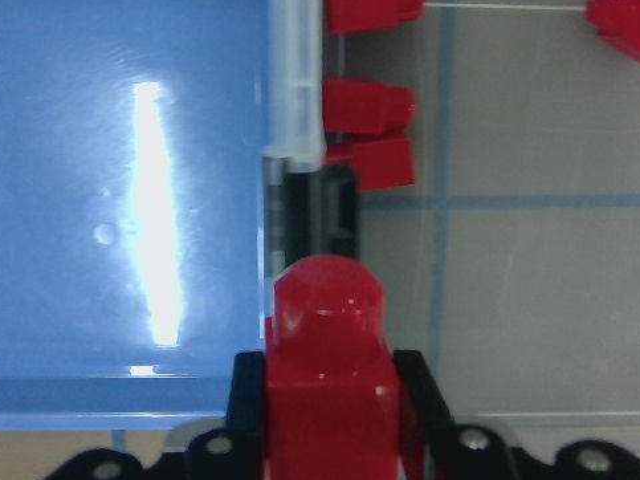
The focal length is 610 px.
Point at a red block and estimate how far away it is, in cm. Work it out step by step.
Pixel: (331, 377)
Opposite edges: (266, 369), (394, 369)
Apparent size = 394 - 266 = 128 px
Real size: about 2.9 cm
Distance = focal length * real size / apparent size = 610 * 2.9 / 128 = 13.8 cm
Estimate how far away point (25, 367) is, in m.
0.445
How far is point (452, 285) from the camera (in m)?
0.442
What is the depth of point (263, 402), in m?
0.136
